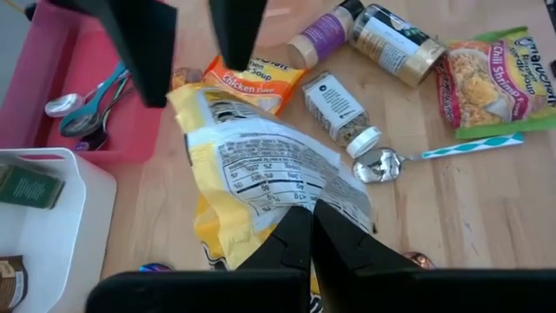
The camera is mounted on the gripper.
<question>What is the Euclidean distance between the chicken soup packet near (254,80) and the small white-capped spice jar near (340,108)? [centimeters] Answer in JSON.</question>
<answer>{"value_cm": 11.8}</answer>
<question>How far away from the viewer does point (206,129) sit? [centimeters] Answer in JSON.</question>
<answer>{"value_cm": 11.1}</answer>
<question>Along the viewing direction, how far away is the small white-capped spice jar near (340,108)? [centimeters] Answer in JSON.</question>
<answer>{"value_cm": 32.9}</answer>
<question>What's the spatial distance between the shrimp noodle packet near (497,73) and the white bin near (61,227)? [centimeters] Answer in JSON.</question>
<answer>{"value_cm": 57.3}</answer>
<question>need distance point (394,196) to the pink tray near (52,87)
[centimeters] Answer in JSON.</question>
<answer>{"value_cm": 50.9}</answer>
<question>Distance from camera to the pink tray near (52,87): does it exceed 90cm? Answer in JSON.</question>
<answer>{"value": false}</answer>
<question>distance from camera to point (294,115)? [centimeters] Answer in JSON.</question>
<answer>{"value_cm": 38.1}</answer>
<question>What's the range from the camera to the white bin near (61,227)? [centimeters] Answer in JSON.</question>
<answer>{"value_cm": 36.5}</answer>
